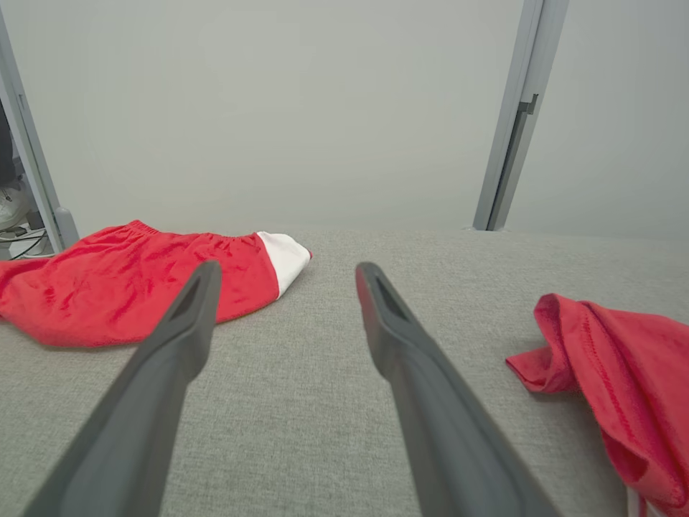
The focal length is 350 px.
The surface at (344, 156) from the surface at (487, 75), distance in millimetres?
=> About 282 mm
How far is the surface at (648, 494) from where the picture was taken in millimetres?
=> About 163 mm
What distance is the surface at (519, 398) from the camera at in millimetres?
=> About 236 mm
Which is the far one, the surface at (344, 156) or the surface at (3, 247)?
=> The surface at (3, 247)
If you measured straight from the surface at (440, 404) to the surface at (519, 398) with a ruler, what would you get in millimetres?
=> About 204 mm
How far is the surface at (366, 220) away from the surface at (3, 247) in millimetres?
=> About 1257 mm
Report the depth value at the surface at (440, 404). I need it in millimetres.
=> About 65 mm
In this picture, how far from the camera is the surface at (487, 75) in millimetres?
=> About 628 mm
